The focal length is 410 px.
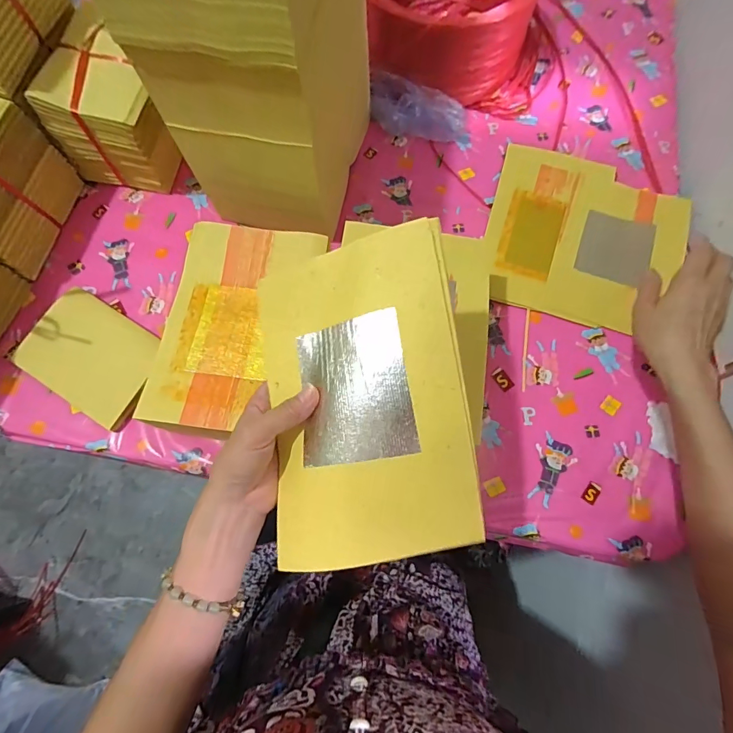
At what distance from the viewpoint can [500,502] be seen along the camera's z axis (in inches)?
17.72

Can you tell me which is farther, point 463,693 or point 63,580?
point 63,580

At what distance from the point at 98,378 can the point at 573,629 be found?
0.79m

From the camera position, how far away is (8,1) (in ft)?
1.37

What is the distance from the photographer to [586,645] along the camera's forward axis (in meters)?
0.62

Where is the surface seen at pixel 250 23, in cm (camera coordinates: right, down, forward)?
(-8.7, -25.8, 30.5)

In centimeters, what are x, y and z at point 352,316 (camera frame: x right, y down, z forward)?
(-1.1, -3.7, 30.1)

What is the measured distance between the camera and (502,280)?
20.90 inches

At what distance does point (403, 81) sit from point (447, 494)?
0.58 meters

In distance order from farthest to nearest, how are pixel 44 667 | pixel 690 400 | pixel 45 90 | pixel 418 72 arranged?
pixel 44 667 > pixel 418 72 > pixel 45 90 > pixel 690 400

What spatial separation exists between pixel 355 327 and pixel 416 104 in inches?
18.11

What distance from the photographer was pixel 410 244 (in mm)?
283

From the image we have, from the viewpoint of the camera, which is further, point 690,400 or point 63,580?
point 63,580

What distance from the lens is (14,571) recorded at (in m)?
1.11

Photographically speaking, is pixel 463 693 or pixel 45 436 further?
pixel 45 436

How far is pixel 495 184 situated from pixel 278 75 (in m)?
0.35

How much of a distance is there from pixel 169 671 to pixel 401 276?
326 mm

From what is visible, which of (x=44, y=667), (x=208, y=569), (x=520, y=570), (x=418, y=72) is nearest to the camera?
(x=208, y=569)

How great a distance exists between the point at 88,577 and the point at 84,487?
24.3 cm

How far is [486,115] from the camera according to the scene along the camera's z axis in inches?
24.26

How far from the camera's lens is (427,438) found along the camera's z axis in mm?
284

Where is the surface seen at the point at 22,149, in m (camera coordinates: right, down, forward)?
(-0.403, -0.254, 0.475)

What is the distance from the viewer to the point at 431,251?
0.28m
